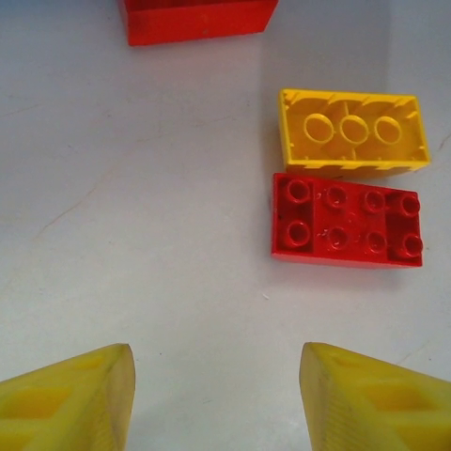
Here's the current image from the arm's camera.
the flat red brick near 347,221 width across (cm): 3.2
the upturned yellow brick near 351,132 / the flat red brick near 347,221 distance (cm): 3.9
the flat red brick near 347,221 depth value (cm): 14.2
